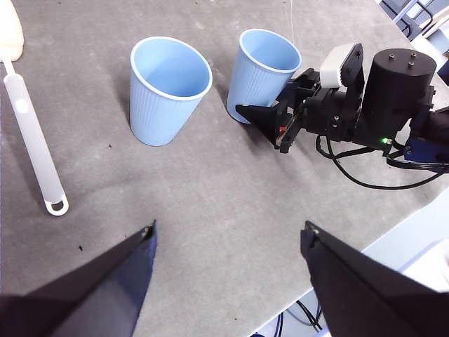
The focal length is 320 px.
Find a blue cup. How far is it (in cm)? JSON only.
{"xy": [170, 74], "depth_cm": 37.1}
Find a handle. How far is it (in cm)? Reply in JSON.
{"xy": [53, 194], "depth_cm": 31.2}
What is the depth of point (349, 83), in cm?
34.4
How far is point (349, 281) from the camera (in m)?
0.092
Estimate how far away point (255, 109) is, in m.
0.418
